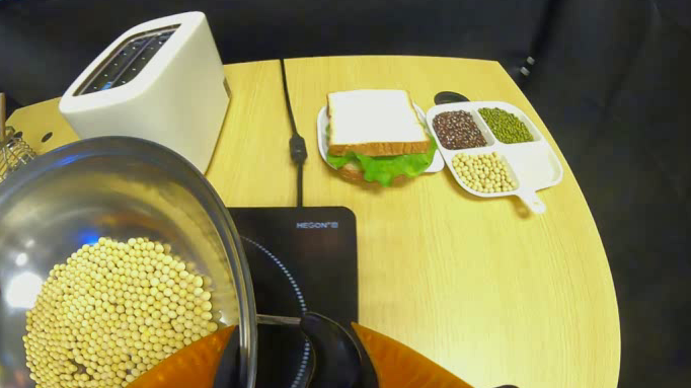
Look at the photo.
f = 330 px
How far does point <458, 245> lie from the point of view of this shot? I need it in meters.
0.314 metres

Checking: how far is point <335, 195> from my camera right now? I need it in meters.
0.360 metres

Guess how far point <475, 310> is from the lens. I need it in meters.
0.270 metres

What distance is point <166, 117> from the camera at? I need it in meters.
0.280 metres

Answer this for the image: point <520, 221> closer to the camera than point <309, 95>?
yes

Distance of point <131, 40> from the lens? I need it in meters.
0.321 metres

